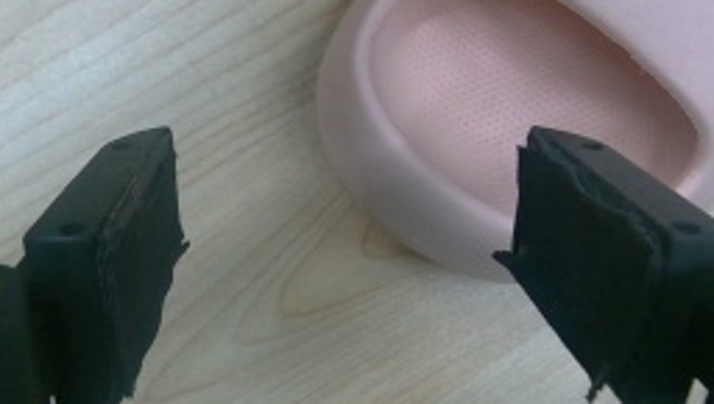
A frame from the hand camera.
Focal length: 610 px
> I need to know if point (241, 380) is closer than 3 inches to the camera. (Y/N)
N
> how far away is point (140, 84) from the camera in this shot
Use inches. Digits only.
6.9
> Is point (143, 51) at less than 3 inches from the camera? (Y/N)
N
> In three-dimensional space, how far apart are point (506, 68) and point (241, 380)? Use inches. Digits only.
4.6
